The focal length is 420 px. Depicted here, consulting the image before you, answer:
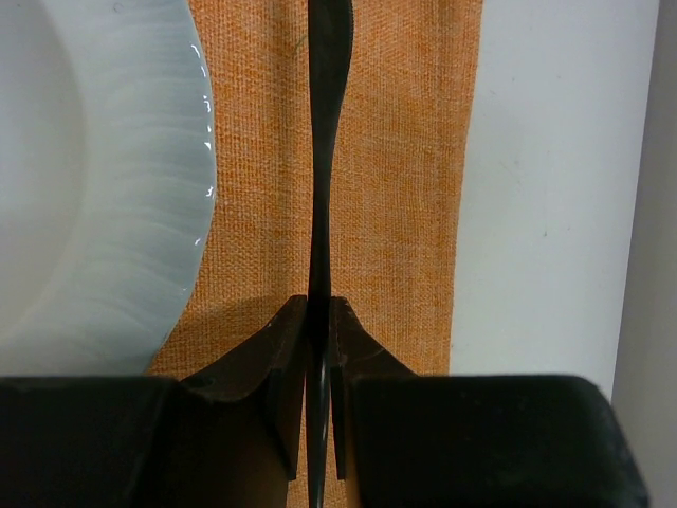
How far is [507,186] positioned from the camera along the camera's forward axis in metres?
0.267

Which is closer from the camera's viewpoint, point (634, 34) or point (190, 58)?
point (190, 58)

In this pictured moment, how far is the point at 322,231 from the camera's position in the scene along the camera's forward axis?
5.98 inches

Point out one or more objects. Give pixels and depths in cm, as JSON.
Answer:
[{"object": "orange placemat", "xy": [414, 159], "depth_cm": 19.6}, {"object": "plate", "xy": [95, 181], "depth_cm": 10.1}, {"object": "thin dark knife", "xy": [327, 159], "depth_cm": 14.7}]

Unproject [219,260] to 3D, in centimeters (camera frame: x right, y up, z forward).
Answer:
(-4.4, 0.0, 14.9)

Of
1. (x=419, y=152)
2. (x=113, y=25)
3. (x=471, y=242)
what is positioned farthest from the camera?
(x=471, y=242)

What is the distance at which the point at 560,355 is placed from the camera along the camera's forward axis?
0.342 metres

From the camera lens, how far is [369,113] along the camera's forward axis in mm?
181

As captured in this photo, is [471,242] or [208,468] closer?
[208,468]

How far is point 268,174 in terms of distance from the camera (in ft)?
0.512

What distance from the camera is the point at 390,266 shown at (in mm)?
195

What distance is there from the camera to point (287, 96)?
0.157 m

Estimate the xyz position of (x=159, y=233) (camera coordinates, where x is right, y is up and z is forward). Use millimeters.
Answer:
(-47, 7, 105)

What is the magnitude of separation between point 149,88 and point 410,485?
10.5 centimetres

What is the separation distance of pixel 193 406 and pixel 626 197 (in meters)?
0.468

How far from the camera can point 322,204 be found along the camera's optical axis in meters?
0.150

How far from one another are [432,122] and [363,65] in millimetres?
43

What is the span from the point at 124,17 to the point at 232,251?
78 mm
